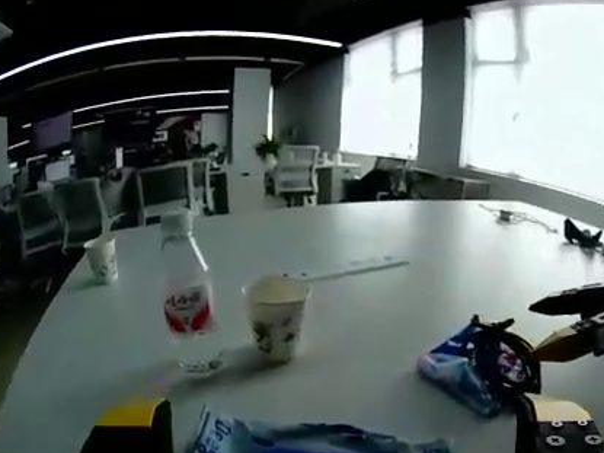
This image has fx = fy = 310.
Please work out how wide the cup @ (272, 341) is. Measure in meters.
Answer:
Looks like 0.056 m.
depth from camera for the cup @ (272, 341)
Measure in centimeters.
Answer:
Estimated at 32.1 cm.
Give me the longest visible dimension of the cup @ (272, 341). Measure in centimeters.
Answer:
I'd guess 9.0 cm.
